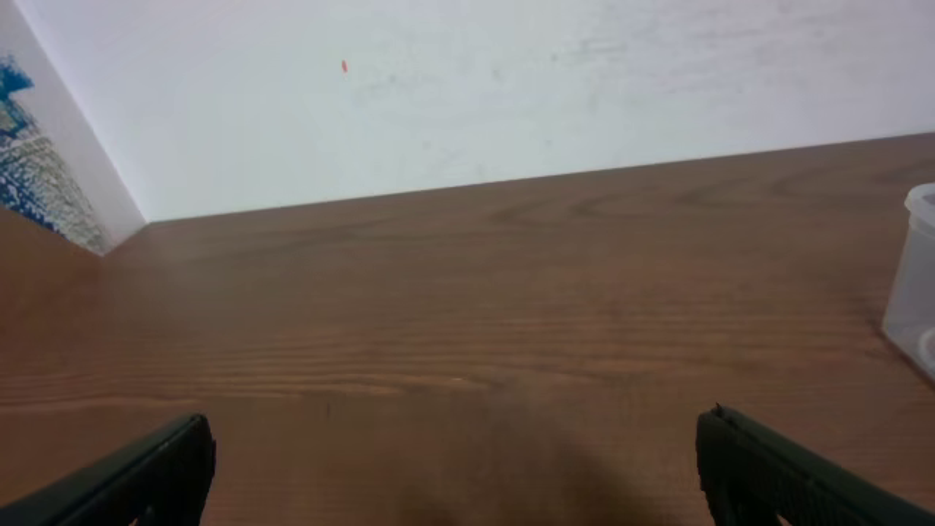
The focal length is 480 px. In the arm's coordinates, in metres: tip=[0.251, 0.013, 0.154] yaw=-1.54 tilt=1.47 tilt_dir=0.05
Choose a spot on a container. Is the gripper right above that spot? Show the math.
Container: at (910, 311)
Where the gripper would land: below the picture
Error right in the picture ≈ 0.246 m
Error up in the picture ≈ 0.160 m
Picture right, in the arm's axes = (cos(yaw), sin(yaw)) = (cos(-1.54), sin(-1.54)) = (0.031, -1.000)
Picture up, in the arm's axes = (-sin(yaw), cos(yaw)) = (1.000, 0.031)
Move = error right * picture right + error up * picture up = 0.246 * (0.031, -1.000) + 0.160 * (1.000, 0.031) = (0.168, -0.241) m
Goal = tip + move = (0.251, 0.013) + (0.168, -0.241) = (0.419, -0.228) m
Distance to move = sqrt(0.168^2 + (-0.241)^2) = 0.294 m
Lined up (within 0.02 m)? 0.294 >= 0.02, so no
